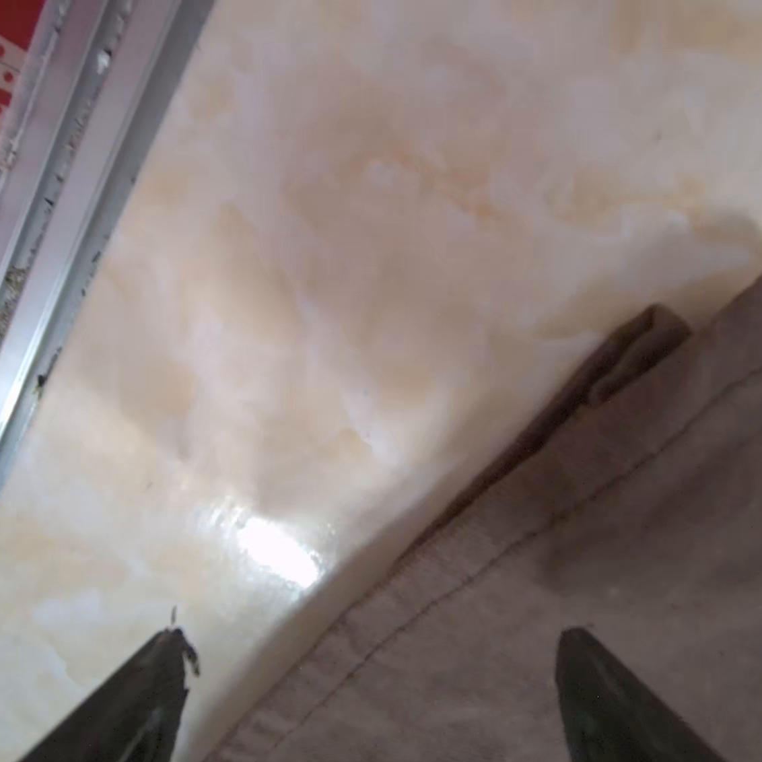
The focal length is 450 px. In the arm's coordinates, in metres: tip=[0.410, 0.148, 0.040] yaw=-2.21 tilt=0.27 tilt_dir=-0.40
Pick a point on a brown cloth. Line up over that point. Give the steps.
Brown cloth: at (721, 523)
Spot straight below the gripper: (374, 575)
Offset right in the image ~ 0.085 m
Offset up in the image ~ 0.018 m
Image right, in the arm's axes = (cos(yaw), sin(yaw)) = (cos(-2.21), sin(-2.21)) = (-0.597, -0.803)
Image up, in the arm's axes = (-sin(yaw), cos(yaw)) = (0.803, -0.597)
Move = offset right * image right + offset up * image up = 0.085 * (-0.597, -0.803) + 0.018 * (0.803, -0.597) = (-0.036, -0.079) m
Target = tip + move = (0.410, 0.148) + (-0.036, -0.079) = (0.374, 0.069) m
Distance to move = sqrt((-0.036)**2 + (-0.079)**2) = 0.087 m
Already lined up (within 0.02 m)? 0.087 >= 0.02, so no
